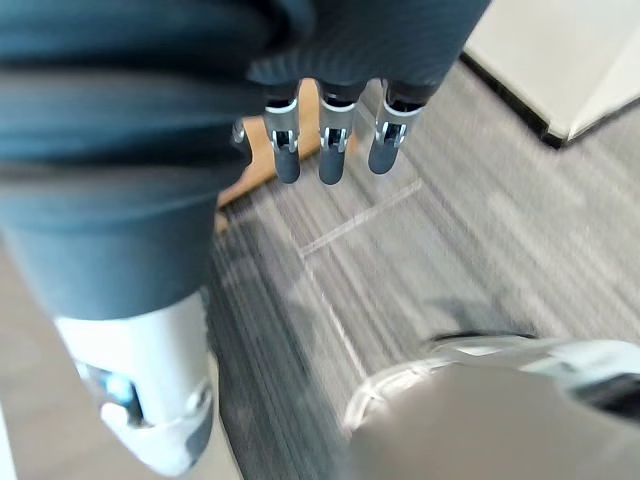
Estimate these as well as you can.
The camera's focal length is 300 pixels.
Pixel 485,248 — depth in m? Roughly is fine. Digits only.
Answer: 0.59
Pixel 181,347 is how far from the camera in m? Roughly is fine. Digits only.
Answer: 0.10
What's the distance from my viewpoint to pixel 512,273 in m? Roughly is fine. Digits only.
Answer: 0.56
In this image, which is closer: pixel 154,240 or pixel 145,438?
Answer: pixel 154,240
Let me know whether pixel 352,353 is farther from the camera than 0.9 meters. Answer yes or no.
Answer: no
Guess how far pixel 537,115 is from the lens. In m, please. Roughly is fine. Digits only.
Answer: 0.65
